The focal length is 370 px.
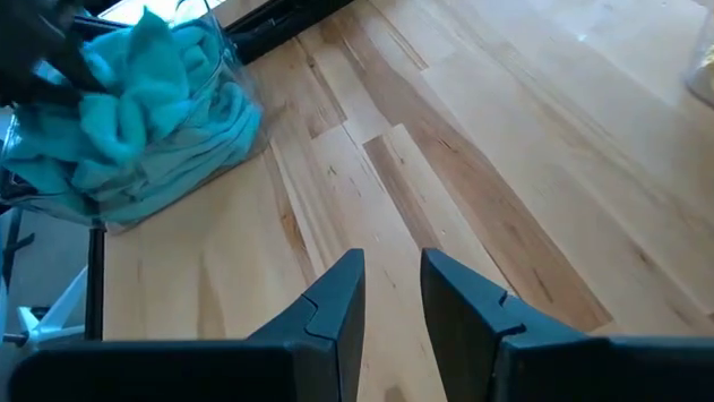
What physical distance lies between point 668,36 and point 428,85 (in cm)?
20.4

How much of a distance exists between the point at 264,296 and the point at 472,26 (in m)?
0.343

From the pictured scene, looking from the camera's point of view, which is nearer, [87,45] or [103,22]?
[87,45]

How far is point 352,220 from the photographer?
0.329 m

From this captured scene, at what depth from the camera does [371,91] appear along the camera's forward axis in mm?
394

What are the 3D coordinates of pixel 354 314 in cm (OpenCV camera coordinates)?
(0.0, 2.4, 7.8)

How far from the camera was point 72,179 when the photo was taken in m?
0.340

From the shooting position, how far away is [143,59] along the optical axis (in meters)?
0.326

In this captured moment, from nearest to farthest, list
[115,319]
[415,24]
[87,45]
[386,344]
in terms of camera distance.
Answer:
1. [386,344]
2. [87,45]
3. [115,319]
4. [415,24]

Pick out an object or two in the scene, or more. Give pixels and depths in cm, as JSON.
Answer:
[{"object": "teal towels", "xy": [140, 99], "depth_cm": 32.1}]

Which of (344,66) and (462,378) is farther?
(344,66)

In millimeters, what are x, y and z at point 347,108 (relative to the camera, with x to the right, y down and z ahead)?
(-9, -99, 394)

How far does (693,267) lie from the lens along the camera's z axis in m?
0.227

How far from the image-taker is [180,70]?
337 mm

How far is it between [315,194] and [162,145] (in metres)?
0.152

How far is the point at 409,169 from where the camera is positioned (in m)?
0.332

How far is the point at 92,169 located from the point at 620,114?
0.448 meters

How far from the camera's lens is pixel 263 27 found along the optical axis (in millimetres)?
478
